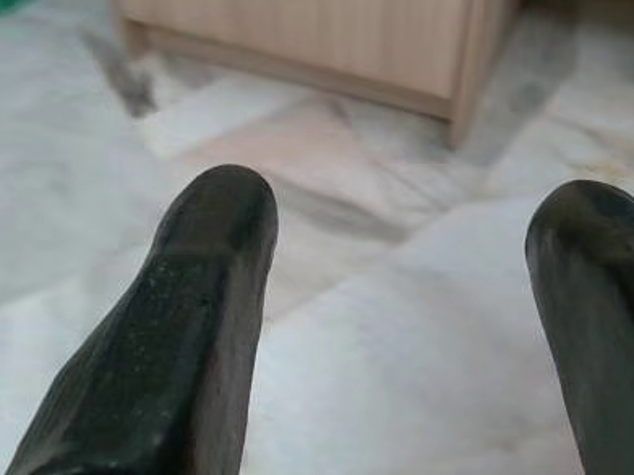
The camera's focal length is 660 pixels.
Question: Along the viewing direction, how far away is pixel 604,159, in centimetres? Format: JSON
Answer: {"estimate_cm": 91.8}

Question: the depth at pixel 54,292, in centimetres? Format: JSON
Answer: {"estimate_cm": 82.2}

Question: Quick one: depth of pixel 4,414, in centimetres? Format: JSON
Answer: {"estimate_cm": 73.1}

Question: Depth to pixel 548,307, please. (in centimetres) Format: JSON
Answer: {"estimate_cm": 9.7}

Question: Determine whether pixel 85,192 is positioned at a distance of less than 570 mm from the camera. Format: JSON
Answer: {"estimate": false}

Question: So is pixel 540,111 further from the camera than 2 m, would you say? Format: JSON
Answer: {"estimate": false}

